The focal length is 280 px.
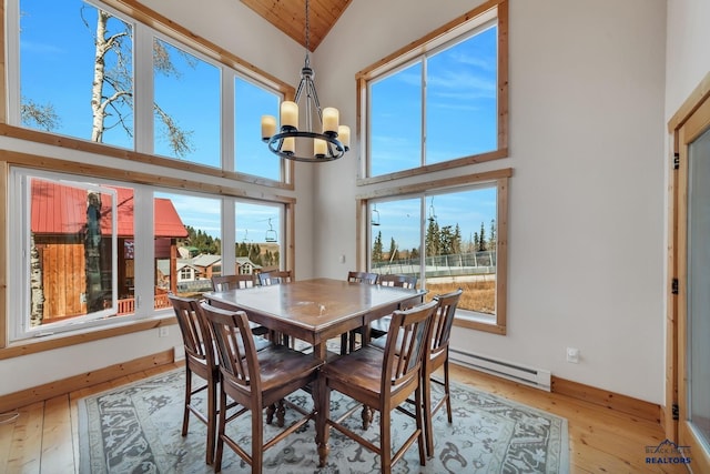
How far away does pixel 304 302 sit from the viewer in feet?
6.95

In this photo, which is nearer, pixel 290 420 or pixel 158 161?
pixel 290 420

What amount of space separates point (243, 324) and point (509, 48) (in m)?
3.52

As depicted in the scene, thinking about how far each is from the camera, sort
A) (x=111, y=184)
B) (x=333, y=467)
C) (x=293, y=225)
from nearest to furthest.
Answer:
(x=333, y=467)
(x=111, y=184)
(x=293, y=225)

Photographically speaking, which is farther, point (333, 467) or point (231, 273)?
point (231, 273)

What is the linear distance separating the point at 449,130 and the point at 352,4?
8.96 ft

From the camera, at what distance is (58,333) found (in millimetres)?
2625

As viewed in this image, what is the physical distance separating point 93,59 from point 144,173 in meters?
1.23

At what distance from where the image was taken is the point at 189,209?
359cm

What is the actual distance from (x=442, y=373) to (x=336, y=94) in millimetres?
4285

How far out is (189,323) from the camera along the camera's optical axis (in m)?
1.79

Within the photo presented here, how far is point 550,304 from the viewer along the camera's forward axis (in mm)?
2658

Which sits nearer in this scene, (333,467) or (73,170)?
(333,467)

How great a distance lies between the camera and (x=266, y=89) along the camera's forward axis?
14.7ft

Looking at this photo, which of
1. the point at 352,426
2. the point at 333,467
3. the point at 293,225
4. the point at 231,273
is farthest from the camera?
the point at 293,225

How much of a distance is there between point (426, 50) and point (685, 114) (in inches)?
111

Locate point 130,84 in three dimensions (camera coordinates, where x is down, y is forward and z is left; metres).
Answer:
(-1.69, 3.15, 2.50)

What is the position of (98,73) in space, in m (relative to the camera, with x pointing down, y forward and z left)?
(-1.71, 2.96, 2.69)

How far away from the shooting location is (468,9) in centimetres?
321

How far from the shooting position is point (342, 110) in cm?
455

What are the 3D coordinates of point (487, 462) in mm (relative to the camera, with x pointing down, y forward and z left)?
(1414, 1776, -832)

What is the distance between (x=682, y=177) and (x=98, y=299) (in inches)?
197

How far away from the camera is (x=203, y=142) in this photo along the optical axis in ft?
12.3
